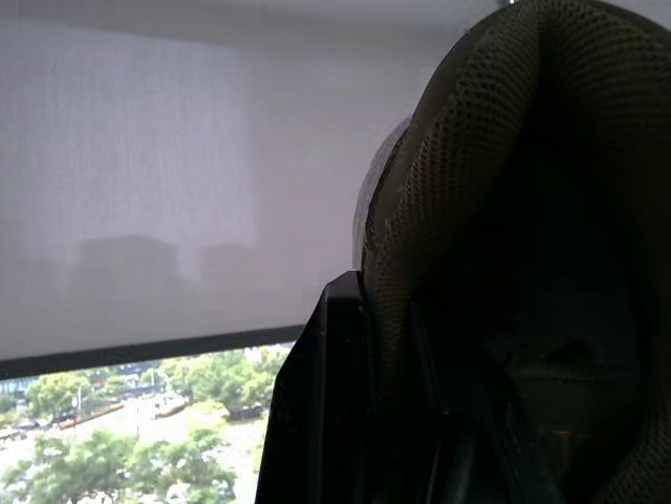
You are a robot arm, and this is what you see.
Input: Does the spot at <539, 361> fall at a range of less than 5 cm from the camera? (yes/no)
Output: no
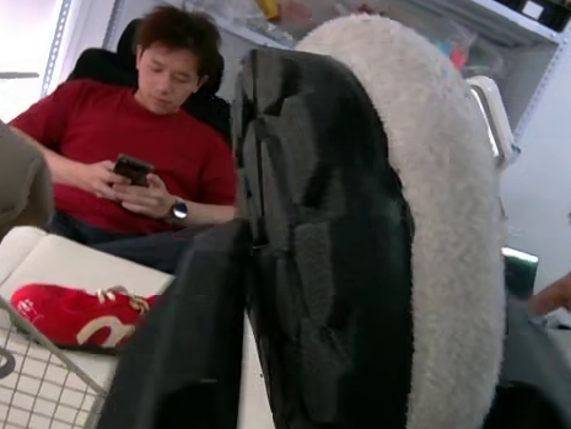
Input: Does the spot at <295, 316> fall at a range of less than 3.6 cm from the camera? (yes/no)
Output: no
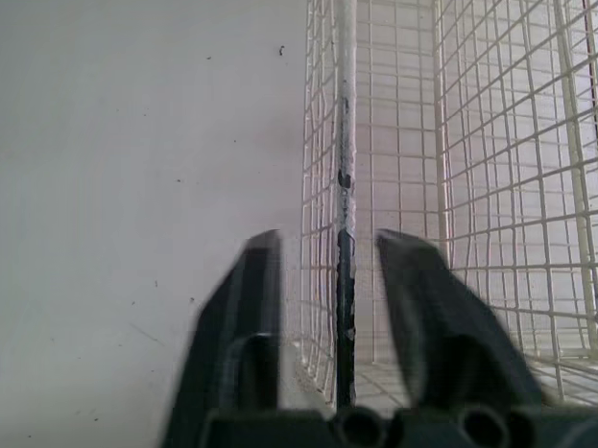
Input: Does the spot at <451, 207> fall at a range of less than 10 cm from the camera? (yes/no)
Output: no
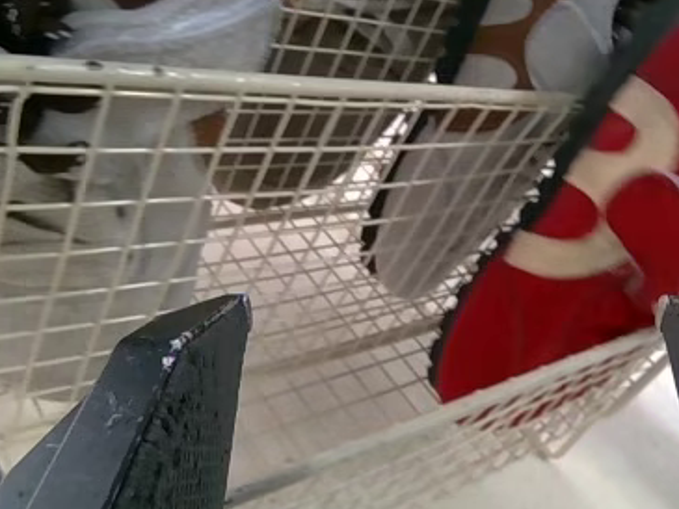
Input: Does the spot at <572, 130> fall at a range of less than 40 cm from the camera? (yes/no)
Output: yes
